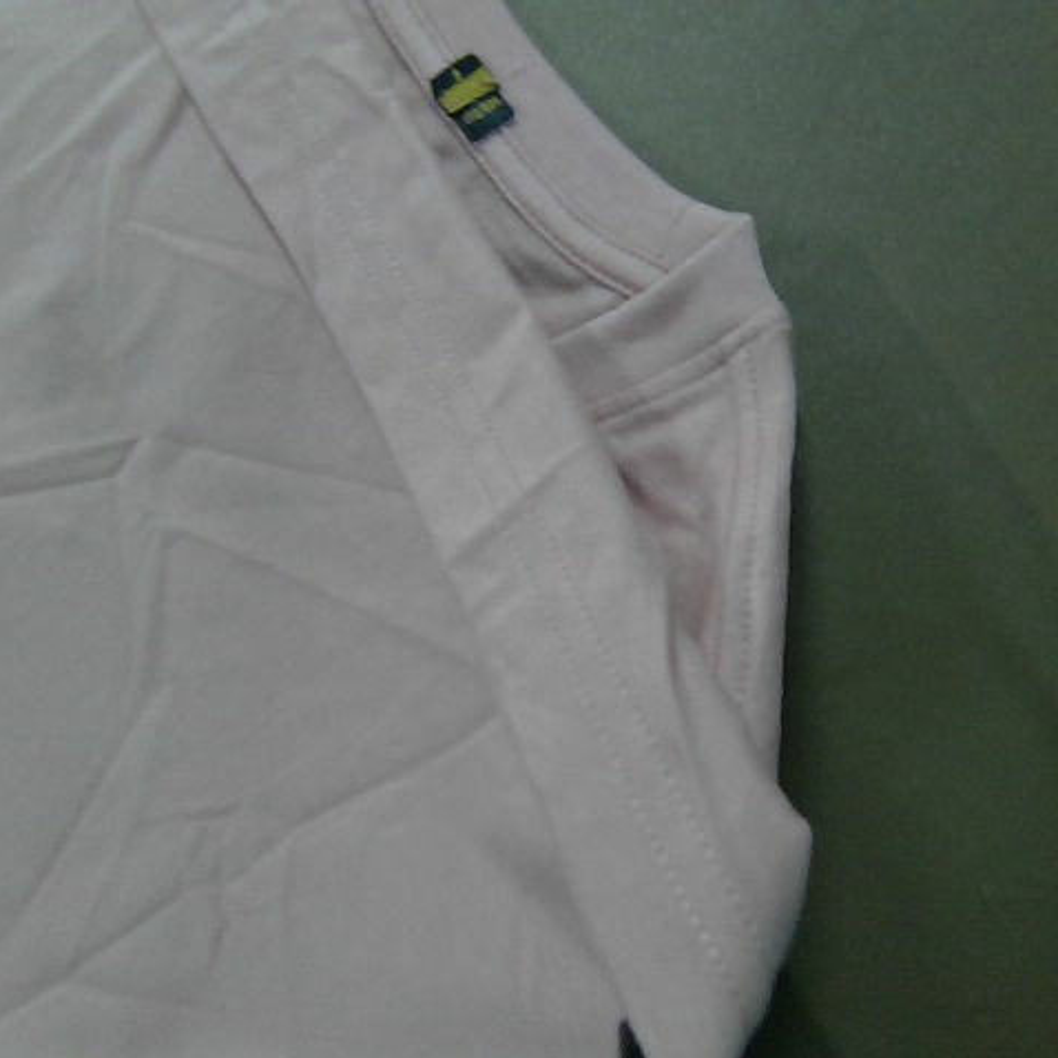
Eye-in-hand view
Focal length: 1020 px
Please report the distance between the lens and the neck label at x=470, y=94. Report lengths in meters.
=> Somewhere near 0.213 m.
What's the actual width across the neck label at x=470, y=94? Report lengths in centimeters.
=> I'd put it at 1.3 cm.
